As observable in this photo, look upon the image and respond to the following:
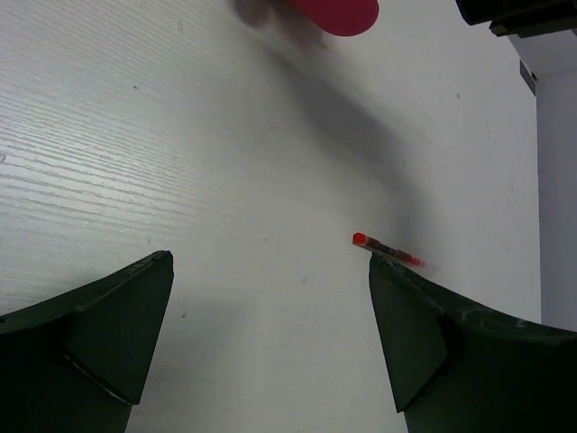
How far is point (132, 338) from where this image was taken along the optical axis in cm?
11.2

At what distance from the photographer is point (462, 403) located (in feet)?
0.238

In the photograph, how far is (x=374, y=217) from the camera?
0.337 m

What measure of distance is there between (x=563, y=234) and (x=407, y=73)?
55.4cm

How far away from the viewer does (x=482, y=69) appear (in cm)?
55.4

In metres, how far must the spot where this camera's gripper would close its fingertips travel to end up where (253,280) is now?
0.096

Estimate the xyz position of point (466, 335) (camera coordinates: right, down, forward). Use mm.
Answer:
(37, 23, 70)

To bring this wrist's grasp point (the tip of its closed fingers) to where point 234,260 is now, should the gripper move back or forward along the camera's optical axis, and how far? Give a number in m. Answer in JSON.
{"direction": "forward", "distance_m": 0.083}

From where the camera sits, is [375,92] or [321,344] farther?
[375,92]

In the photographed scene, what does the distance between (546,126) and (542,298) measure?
0.370 metres

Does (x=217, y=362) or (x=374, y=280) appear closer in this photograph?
(x=374, y=280)

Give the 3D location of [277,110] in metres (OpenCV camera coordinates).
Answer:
(-0.003, -0.082, 0.265)

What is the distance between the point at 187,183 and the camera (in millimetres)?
215

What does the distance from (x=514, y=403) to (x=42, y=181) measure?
0.632 ft

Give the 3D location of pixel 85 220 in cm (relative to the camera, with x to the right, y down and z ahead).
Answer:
(-9.9, 0.0, 17.7)

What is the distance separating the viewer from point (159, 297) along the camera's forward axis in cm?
13.4

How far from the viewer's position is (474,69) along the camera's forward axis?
533 mm

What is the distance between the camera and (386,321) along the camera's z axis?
125mm

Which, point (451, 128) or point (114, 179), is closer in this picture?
point (114, 179)

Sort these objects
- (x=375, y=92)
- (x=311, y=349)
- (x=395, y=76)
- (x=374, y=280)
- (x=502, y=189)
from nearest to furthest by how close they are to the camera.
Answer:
(x=374, y=280), (x=311, y=349), (x=375, y=92), (x=395, y=76), (x=502, y=189)

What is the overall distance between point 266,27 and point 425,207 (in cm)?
25.9

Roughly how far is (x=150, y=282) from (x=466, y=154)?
0.486 m

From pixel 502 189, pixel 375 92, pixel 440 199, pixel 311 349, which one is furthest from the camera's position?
pixel 502 189

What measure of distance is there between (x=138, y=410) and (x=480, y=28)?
2.219 ft

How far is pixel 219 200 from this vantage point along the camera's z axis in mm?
228

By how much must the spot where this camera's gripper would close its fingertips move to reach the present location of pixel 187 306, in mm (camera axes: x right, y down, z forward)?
(-50, 34, 60)

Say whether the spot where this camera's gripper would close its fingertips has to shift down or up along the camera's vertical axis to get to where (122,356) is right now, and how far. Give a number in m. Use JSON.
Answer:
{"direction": "down", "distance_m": 0.024}
